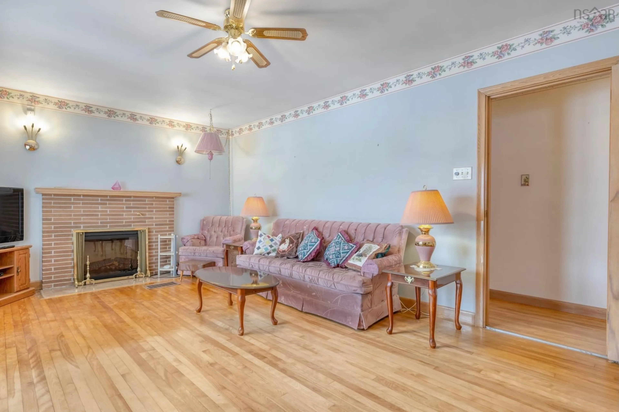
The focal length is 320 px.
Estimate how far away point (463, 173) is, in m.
3.051
